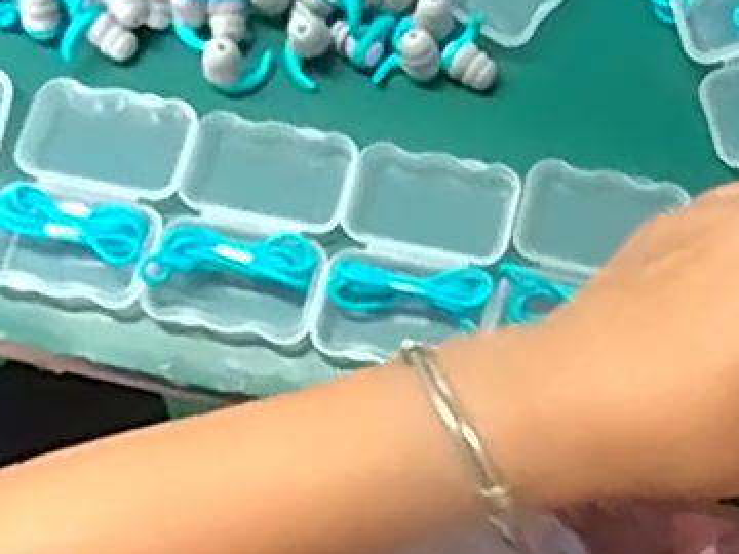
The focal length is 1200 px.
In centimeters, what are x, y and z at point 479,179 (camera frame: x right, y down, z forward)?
(3.8, -3.3, 40.7)

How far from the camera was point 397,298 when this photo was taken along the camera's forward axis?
0.387 m

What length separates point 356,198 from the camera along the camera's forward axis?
41.1cm

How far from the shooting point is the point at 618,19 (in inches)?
16.96

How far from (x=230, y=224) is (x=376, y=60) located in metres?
0.079

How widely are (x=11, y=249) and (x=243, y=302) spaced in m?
0.079

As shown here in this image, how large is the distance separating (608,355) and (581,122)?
0.517 ft

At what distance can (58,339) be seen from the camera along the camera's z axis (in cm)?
40.0

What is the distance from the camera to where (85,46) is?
0.443 metres

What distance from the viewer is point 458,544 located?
0.874 m

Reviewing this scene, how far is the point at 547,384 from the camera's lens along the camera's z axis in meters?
0.292

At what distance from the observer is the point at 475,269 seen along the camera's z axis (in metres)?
0.385

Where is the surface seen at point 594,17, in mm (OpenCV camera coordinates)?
(82, -92, 430)

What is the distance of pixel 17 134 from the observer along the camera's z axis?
0.430 meters

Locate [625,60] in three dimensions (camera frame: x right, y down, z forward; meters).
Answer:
(0.093, -0.077, 0.430)
